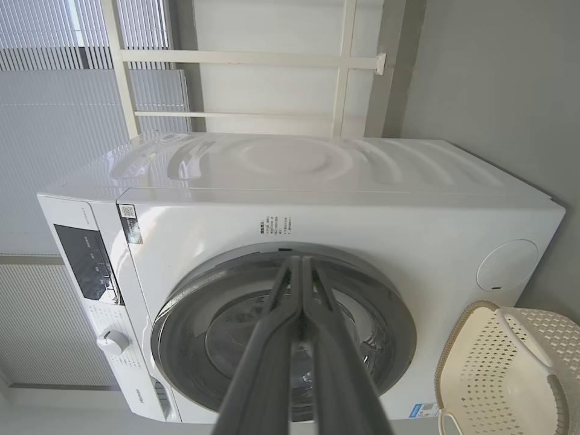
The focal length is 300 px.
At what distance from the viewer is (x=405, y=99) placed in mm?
968

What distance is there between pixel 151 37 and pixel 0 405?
2535mm

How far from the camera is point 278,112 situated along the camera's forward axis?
3.771ft

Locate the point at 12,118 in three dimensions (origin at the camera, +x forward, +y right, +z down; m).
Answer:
(1.204, -1.176, -0.420)

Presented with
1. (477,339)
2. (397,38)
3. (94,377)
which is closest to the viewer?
(477,339)

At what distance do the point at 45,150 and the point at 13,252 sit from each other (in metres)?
0.672

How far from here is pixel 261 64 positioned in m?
1.073

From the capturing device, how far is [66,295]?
1.615 meters

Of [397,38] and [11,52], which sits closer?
[397,38]

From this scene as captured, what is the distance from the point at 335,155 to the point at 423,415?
0.626m

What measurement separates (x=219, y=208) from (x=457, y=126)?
24.97 inches

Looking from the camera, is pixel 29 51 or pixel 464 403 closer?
pixel 464 403

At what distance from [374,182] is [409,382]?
438 millimetres

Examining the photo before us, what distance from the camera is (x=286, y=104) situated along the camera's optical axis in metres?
1.134

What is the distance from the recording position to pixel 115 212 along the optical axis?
40.8 centimetres

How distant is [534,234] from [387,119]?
68.2 centimetres

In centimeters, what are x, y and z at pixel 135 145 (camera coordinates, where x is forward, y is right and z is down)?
(62.6, -33.1, -15.5)

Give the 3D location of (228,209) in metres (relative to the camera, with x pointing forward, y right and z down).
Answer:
(0.408, -0.084, -0.010)

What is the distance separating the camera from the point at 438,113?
796mm

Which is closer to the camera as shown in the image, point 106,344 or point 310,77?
point 106,344

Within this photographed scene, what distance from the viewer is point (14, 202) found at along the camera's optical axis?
138.3 centimetres

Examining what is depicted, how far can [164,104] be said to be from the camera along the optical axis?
1.161 m

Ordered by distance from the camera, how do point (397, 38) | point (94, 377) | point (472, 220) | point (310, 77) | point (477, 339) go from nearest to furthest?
point (472, 220)
point (477, 339)
point (397, 38)
point (310, 77)
point (94, 377)
